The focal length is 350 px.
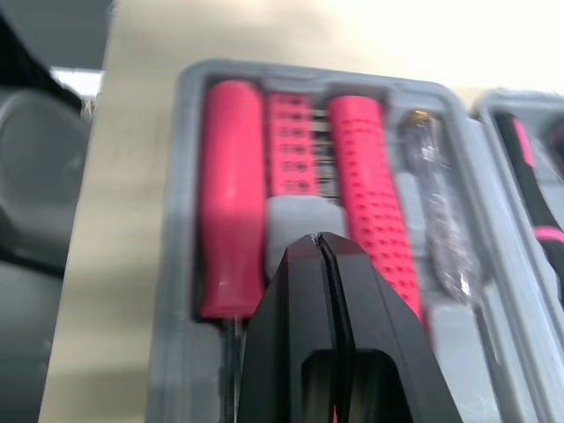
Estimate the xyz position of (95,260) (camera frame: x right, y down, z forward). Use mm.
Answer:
(-62, 16, 114)

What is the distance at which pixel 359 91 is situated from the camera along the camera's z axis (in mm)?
150

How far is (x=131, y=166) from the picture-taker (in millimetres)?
131

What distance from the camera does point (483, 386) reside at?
0.348ft

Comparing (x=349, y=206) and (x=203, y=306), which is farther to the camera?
(x=349, y=206)

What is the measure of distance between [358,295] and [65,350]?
3.56 inches

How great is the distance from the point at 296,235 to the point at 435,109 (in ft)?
0.297

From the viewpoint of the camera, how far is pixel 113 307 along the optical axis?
109mm

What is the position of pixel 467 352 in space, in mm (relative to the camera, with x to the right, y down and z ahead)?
(59, 45, 110)

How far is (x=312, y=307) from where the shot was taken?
0.063 meters

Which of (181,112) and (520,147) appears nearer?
(181,112)

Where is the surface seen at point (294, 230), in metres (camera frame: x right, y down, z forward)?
(0.004, 0.006, 0.117)

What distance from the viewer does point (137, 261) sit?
11.6 centimetres

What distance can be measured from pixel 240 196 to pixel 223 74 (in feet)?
0.176

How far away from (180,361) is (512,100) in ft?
0.587

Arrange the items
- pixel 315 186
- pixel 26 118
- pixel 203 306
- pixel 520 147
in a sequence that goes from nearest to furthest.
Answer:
pixel 203 306, pixel 315 186, pixel 520 147, pixel 26 118

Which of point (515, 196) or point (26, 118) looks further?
point (26, 118)

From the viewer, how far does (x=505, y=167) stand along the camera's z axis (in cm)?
14.4

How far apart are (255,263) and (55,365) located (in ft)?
0.213

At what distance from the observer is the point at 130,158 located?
0.132 meters

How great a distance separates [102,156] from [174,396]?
89 mm

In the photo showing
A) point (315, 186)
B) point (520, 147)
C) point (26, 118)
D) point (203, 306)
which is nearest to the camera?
point (203, 306)

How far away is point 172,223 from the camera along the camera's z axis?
112 mm
